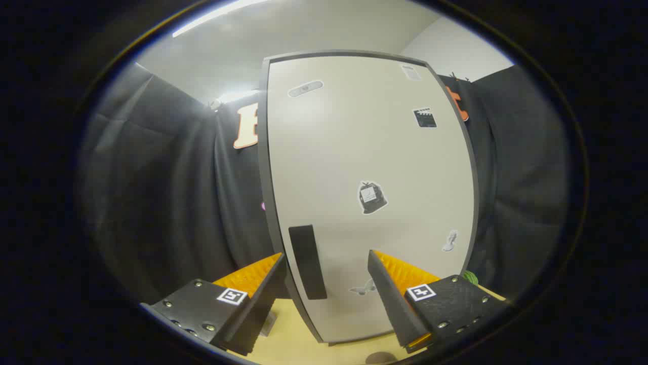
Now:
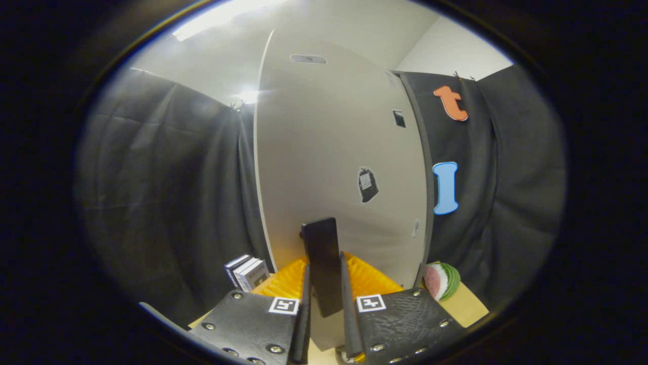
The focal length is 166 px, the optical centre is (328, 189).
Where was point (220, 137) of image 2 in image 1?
[193, 138]
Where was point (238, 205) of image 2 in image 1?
[215, 218]
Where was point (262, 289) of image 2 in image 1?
on the gripper
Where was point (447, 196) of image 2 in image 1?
hidden
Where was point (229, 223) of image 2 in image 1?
[206, 239]
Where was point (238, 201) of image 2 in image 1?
[214, 213]
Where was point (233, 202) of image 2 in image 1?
[209, 215]
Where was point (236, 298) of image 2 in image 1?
on the gripper
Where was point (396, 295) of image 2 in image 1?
on the gripper
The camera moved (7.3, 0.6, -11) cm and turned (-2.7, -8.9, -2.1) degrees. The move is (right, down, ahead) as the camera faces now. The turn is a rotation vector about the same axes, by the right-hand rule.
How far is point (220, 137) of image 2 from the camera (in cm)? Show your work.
Match in image 1: (193, 138)
Lens distortion: too large to triangulate
Depth by eye ~ 82.7 cm
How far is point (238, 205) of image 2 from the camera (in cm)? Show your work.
Match in image 1: (215, 218)
Lens distortion: too large to triangulate
Depth by eye ~ 91.0 cm
